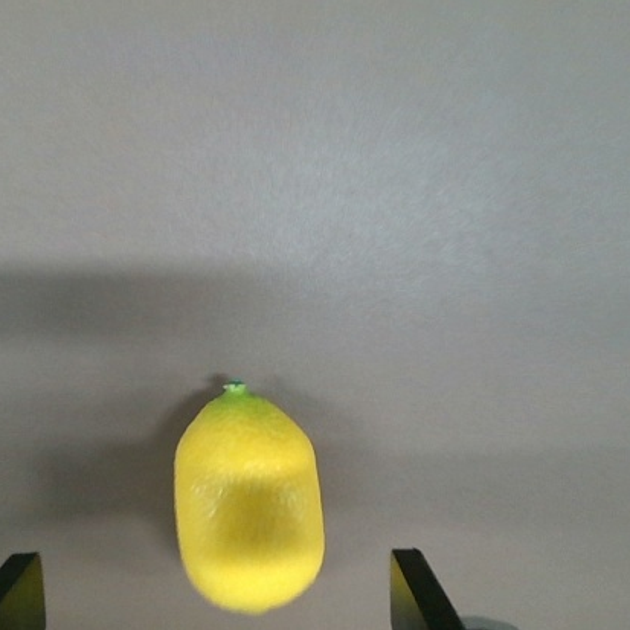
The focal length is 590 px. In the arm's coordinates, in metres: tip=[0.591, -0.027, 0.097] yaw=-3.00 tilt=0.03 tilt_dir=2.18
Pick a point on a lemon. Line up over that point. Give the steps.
Lemon: pixel (247, 491)
Going straight down, the gripper lands at: (223, 494)
Gap right in the picture ~ 0.009 m
Gap up in the picture ~ 0.001 m
Picture right, in the arm's axes = (cos(yaw), sin(yaw)) = (cos(-3.00), sin(-3.00)) = (-0.990, -0.141)
Picture up, in the arm's axes = (-sin(yaw), cos(yaw)) = (0.141, -0.990)
Move = gap right * picture right + gap up * picture up = 0.009 * (-0.990, -0.141) + 0.001 * (0.141, -0.990) = (-0.009, -0.002) m
Target = tip + move = (0.591, -0.027) + (-0.009, -0.002) = (0.582, -0.029) m
Distance to move = sqrt((-0.009)**2 + (-0.002)**2) = 0.009 m
Lined up before the move (within 0.02 m)? 0.009 < 0.02, so yes
